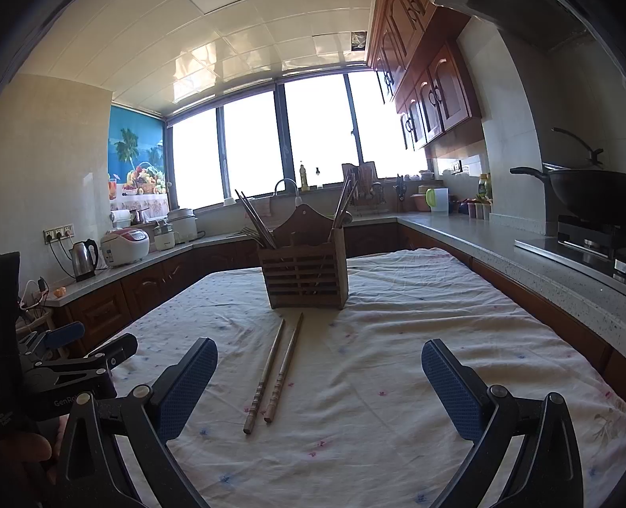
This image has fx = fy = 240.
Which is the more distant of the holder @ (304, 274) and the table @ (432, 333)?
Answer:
the holder
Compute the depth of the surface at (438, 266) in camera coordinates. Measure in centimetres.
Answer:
approximately 54.8 cm
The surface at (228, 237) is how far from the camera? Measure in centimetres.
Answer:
approximately 162.9 cm
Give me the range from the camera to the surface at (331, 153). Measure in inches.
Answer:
approximately 82.5 in
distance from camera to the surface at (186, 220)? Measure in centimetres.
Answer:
approximately 190.8 cm
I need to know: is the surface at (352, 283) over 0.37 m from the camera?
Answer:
yes
